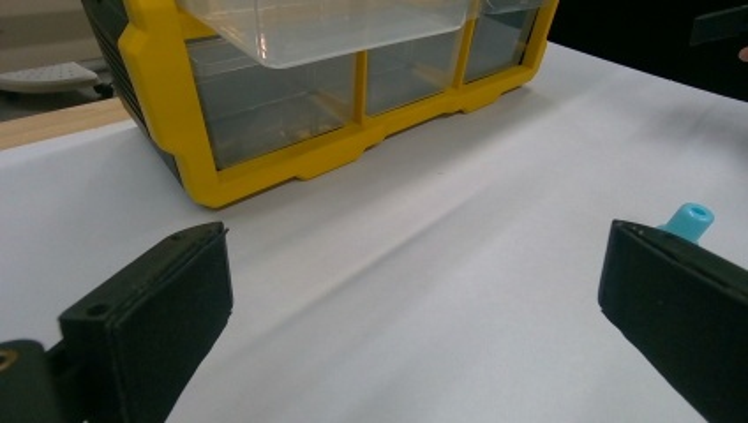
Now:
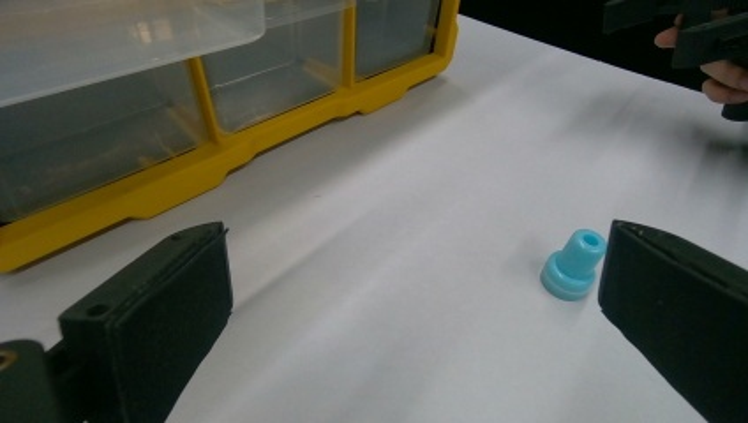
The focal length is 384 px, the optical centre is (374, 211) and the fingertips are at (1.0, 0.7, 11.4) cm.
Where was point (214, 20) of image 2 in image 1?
[418, 15]
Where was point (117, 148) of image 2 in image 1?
[280, 123]
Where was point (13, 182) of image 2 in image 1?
[221, 139]
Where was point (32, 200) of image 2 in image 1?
[234, 154]
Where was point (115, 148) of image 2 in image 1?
[279, 123]
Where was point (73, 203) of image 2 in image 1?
[259, 160]
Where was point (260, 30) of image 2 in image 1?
[459, 23]
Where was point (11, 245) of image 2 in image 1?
[220, 187]
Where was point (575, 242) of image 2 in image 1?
[684, 213]
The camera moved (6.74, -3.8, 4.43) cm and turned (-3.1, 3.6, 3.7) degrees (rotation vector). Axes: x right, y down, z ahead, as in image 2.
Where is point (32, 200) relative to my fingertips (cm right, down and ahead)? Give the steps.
Same point in image 1: (234, 154)
Lens distortion: small
Without the rotation = (234, 154) rotated by (3.1, -3.6, -3.7) degrees = (200, 141)
Disparity in x = 200 - 32 = 168 px
Pixels from centre = 200 - 374 = -174 px
Depth = (focal length × move right - pixels from centre × move ahead) / disparity = (384 × 6.74 - (-174) × 4.43) / 168 = (2588.16 - (-770.82)) / 168 = 3358.98 / 168 = 20.0 cm
Right of the camera ≈ -18.0 cm
Down from the camera ≈ -0.6 cm
From the fingertips = (right, down, depth) - fingertips = (-18.0, -0.6, 20.0) - (1.0, 0.7, 11.4) = (-19.0, -1.3, 8.6) cm
Between the fingers? no
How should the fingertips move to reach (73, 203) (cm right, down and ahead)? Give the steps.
Same point in image 1: (259, 160)
Lens distortion: small
Without the rotation = (259, 160) rotated by (3.1, -3.6, -3.7) degrees = (227, 146)
Disparity in x = 227 - 73 = 154 px
Pixels from centre = 227 - 374 = -147 px
Depth = (focal length × move right - pixels from centre × move ahead) / disparity = (384 × 6.74 - (-147) × 4.43) / 154 = (2588.16 - (-651.21)) / 154 = 3239.37 / 154 = 21.0 cm
Right of the camera ≈ -16.7 cm
Down from the camera ≈ -0.5 cm
From the fingertips = (right, down, depth) - fingertips = (-16.7, -0.5, 21.0) - (1.0, 0.7, 11.4) = (-17.7, -1.2, 9.6) cm
Between the fingers? no
